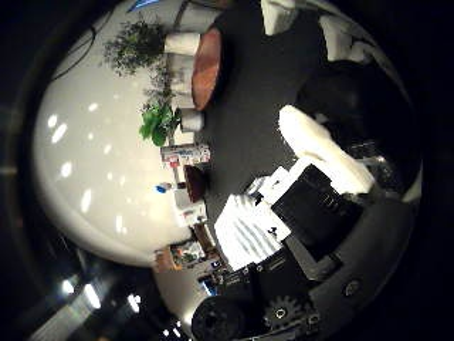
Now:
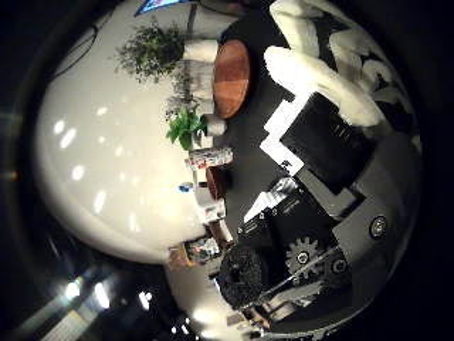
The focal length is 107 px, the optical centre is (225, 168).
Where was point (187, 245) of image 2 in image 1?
[174, 248]
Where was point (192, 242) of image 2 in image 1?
[178, 245]
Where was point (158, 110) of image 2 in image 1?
[134, 104]
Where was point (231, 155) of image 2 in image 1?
[208, 153]
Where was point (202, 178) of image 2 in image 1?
[181, 178]
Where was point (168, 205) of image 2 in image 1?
[149, 206]
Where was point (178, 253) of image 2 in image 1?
[164, 256]
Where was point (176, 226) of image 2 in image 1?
[160, 229]
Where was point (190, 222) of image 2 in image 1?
[174, 225]
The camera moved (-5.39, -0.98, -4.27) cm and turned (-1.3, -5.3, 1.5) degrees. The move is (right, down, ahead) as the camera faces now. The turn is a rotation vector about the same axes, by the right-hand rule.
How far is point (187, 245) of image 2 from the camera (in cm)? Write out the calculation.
Match in image 1: (174, 248)
Lens distortion: too large to triangulate
Depth by eye ≈ 200.9 cm
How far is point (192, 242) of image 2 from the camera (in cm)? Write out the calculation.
Match in image 1: (178, 245)
Lens distortion: too large to triangulate
Depth by eye ≈ 210.0 cm
